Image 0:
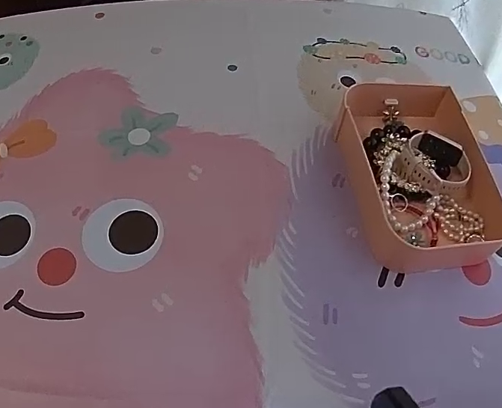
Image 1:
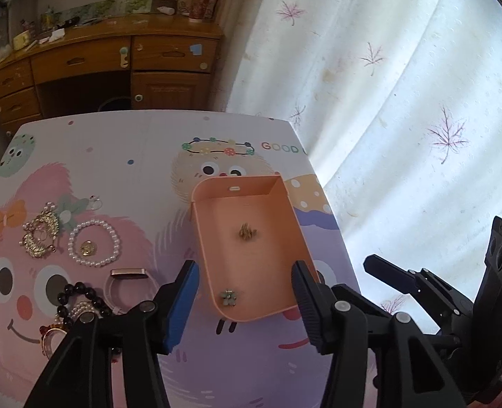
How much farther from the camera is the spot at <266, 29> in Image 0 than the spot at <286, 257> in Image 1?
9.9 inches
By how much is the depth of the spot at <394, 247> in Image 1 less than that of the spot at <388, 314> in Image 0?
3.6 inches
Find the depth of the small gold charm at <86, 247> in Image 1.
about 8.4 inches
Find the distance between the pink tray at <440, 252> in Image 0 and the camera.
about 13.8 inches
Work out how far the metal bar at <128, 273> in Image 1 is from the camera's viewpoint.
about 8.0 inches
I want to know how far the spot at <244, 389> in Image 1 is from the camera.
about 7.3 inches
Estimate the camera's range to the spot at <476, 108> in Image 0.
about 20.0 inches
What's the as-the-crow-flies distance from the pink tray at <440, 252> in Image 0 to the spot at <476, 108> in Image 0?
about 9.9 inches
